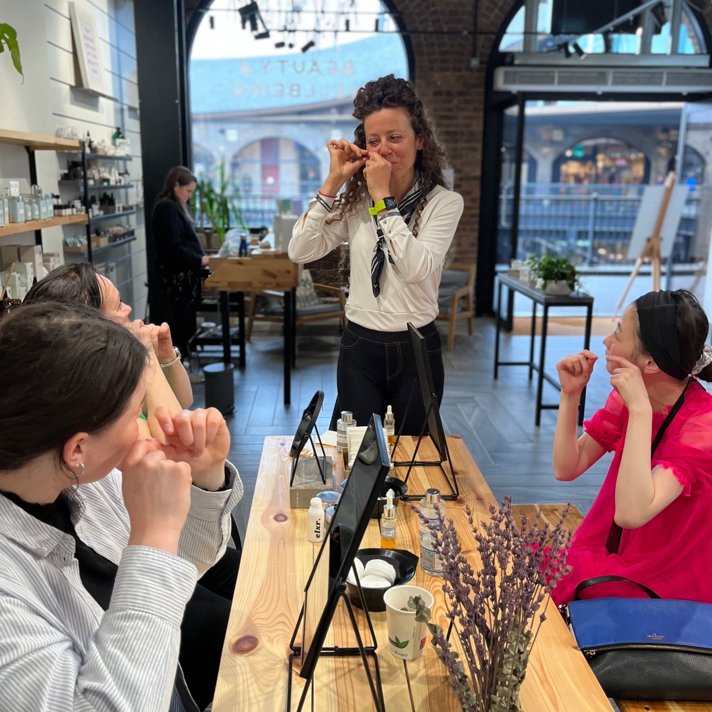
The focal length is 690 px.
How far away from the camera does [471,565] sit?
57.6 inches

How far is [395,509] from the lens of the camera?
165cm

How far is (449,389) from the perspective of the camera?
5305 mm

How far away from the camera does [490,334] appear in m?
7.22

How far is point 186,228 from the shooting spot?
5590mm

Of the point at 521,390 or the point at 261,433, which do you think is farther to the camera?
the point at 521,390

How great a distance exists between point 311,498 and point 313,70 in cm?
748

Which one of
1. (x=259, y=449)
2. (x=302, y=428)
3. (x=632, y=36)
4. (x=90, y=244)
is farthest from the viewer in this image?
(x=632, y=36)

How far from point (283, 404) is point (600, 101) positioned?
5.16 m

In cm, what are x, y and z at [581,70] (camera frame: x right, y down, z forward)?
(228, -290, 702)

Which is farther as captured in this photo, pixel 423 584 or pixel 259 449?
pixel 259 449

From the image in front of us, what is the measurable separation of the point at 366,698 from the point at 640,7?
661cm

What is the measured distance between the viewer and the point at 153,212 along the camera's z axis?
18.2 ft

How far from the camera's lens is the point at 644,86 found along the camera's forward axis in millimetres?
7121

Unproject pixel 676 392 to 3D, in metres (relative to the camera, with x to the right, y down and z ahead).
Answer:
(0.81, 0.09, 1.76)

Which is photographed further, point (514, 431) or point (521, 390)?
point (521, 390)

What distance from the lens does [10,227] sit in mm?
2998

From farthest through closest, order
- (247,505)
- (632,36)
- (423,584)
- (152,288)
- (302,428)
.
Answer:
(632,36) → (152,288) → (247,505) → (302,428) → (423,584)

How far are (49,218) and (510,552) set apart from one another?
11.1 feet

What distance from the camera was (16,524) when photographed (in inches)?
38.1

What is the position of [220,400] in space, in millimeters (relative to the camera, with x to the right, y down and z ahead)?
(-909, 296, 4656)

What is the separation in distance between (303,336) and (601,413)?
5.29 m

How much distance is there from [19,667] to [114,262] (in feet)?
18.9
